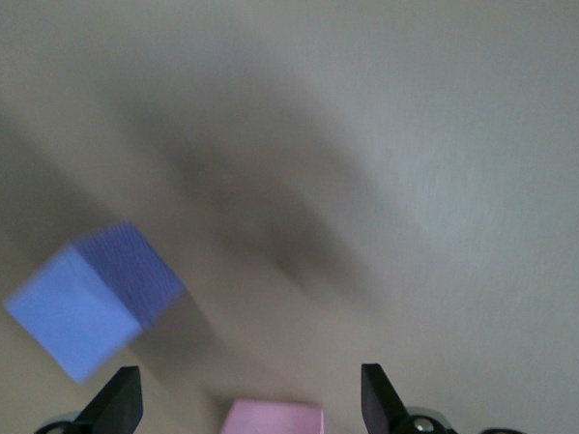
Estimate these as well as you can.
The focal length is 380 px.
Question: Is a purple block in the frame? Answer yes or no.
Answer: yes

